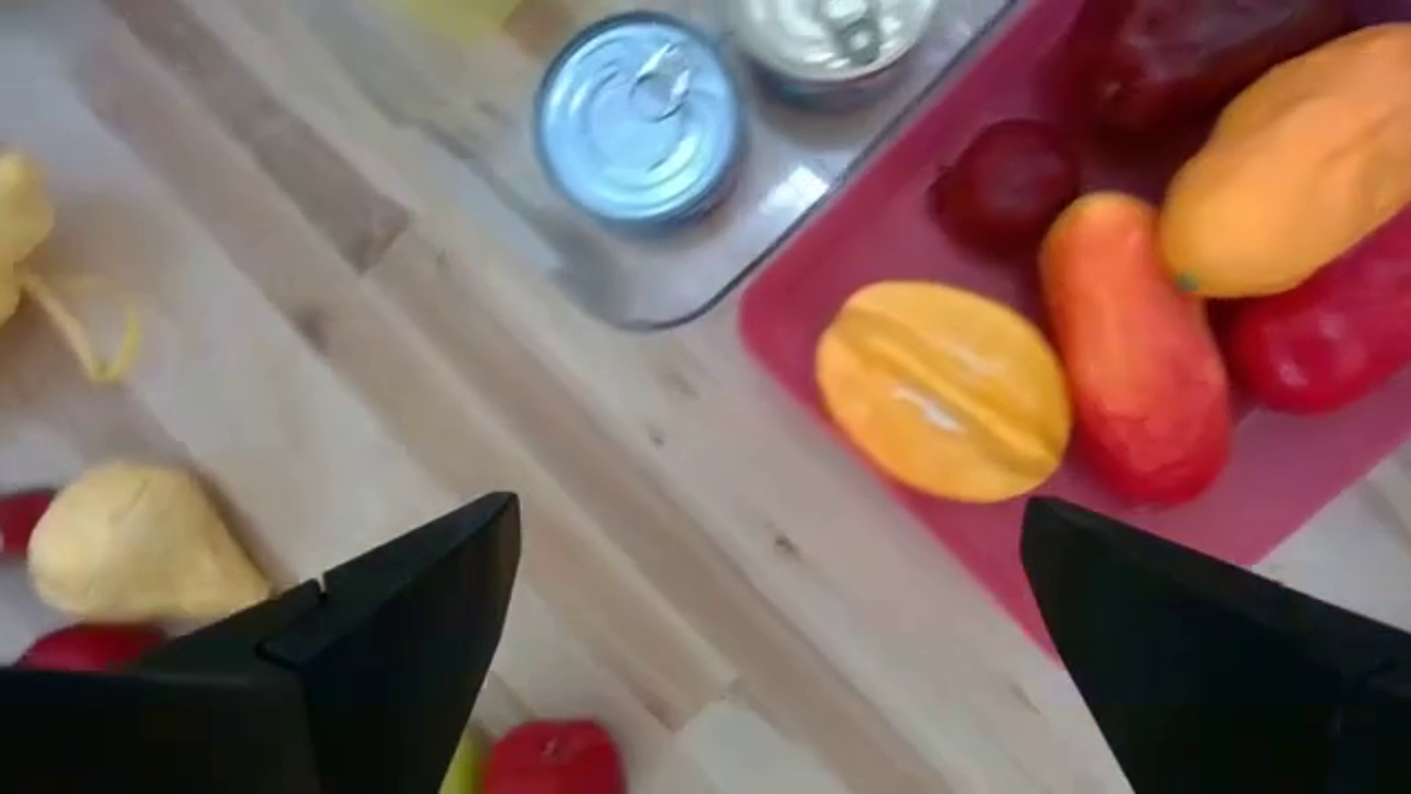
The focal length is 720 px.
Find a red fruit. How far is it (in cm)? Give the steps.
Position in the image: (556, 757)
Endpoints: (490, 757), (618, 757)
Apparent size = 618 - 490 = 128 px
True size ≈ 5.4 cm
Depth = focal length * true size / apparent size = 720 * 5.4 / 128 = 30.4 cm
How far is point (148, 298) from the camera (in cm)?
36.2
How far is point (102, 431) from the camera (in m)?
0.368
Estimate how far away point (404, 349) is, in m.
0.345
